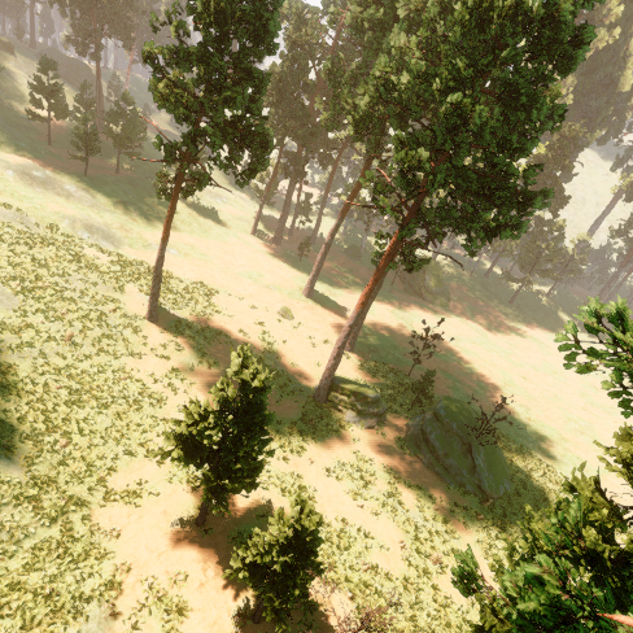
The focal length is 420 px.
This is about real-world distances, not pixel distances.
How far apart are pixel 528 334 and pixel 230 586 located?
59271 mm

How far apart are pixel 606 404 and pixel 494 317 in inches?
765

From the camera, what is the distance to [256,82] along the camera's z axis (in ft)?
75.4

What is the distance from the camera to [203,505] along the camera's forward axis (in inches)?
672

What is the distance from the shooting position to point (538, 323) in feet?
224

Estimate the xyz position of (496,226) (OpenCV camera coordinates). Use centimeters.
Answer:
(906, -450, 2241)

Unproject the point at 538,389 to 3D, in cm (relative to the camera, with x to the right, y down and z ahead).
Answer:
(2385, 812, 4648)

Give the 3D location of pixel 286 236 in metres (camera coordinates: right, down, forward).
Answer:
(-4.91, -12.03, 64.64)

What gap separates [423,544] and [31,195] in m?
39.8

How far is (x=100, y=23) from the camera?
53.7 metres

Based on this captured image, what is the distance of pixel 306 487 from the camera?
22502 mm

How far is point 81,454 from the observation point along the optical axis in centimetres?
1842

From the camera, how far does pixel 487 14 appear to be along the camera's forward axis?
21.2 metres

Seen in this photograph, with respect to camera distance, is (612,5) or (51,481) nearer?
(51,481)

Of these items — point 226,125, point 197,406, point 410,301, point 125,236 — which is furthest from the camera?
point 410,301

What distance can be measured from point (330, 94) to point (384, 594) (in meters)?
56.1

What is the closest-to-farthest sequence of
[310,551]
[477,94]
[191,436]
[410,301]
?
[310,551], [191,436], [477,94], [410,301]

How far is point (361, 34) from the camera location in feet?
113

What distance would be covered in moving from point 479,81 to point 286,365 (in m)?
21.9

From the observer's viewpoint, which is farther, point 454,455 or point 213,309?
point 213,309

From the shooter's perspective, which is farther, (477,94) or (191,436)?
(477,94)

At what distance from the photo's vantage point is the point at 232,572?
1328 centimetres

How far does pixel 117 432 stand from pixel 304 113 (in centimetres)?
4259
